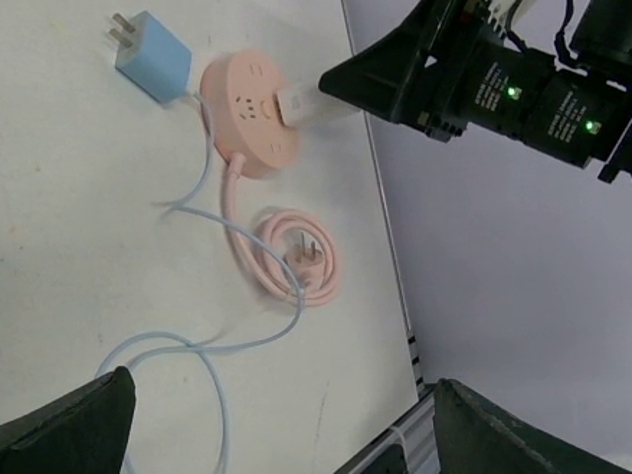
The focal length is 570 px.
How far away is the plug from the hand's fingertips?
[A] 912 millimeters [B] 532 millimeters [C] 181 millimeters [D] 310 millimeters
D
